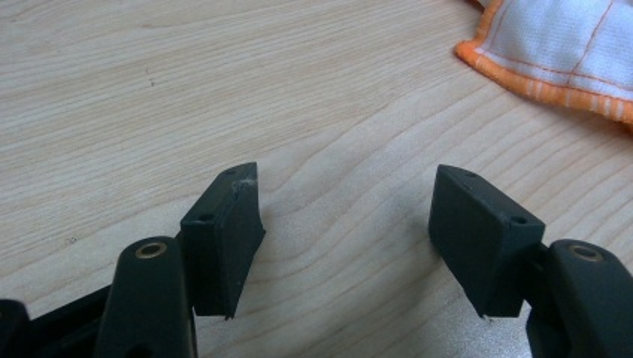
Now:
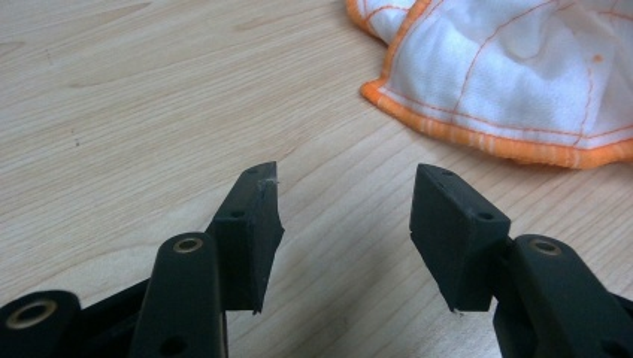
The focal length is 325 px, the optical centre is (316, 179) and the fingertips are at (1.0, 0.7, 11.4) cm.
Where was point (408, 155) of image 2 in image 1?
[510, 120]
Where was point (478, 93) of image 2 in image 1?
[606, 51]
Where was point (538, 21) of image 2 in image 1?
out of view
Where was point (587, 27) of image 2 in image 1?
out of view
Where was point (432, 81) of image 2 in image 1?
[548, 38]
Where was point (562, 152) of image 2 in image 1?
out of view
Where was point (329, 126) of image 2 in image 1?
[422, 83]
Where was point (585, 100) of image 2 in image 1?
out of view
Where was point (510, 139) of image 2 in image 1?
out of view
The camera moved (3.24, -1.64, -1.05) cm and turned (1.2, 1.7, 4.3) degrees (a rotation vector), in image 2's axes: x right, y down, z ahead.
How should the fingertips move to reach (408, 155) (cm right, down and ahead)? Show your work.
Match in image 1: (510, 120)
Lens distortion: small
Without the rotation = (510, 120) rotated by (-1.2, -1.7, -4.3) degrees = (492, 114)
Parallax in x = 492 - 408 = 84 px
Pixels from centre = 492 - 316 = 176 px
Depth = (focal length * move right - pixels from centre * move ahead) / parallax = (325 * 3.24 - 176 * (-1.05)) / 84 = (1053 - (-184.8)) / 84 = 1237.8 / 84 = 14.7 cm
Right of the camera = (x - centre x) * depth / focal length = (408 - 316) * 14.7 / 325 = 4.2 cm
Down from the camera = (y - centre y) * depth / focal length = (155 - 179) * 14.7 / 325 = -1.1 cm
From the fingertips = (right, down, depth) - fingertips = (4.2, -1.1, 14.7) - (1.0, 0.7, 11.4) = (3.2, -1.8, 3.3) cm
If I closed now, would that point be between the fingertips? no
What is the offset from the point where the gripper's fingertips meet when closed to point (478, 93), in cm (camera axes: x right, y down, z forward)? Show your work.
Match in image 1: (606, 51)
Lens distortion: small
Without the rotation = (606, 51) rotated by (-1.2, -1.7, -4.3) degrees = (577, 42)
Parallax in x = 577 - 478 = 99 px
Pixels from centre = 577 - 316 = 261 px
Depth = (focal length * move right - pixels from centre * move ahead) / parallax = (325 * 3.24 - 261 * (-1.05)) / 99 = (1053 - (-274.05)) / 99 = 1327.05 / 99 = 13.4 cm
Right of the camera = (x - centre x) * depth / focal length = (478 - 316) * 13.4 / 325 = 6.7 cm
Down from the camera = (y - centre y) * depth / focal length = (93 - 179) * 13.4 / 325 = -3.5 cm
From the fingertips = (right, down, depth) - fingertips = (6.7, -3.5, 13.4) - (1.0, 0.7, 11.4) = (5.7, -4.2, 2.0) cm
If I closed now, would that point be between the fingertips? no
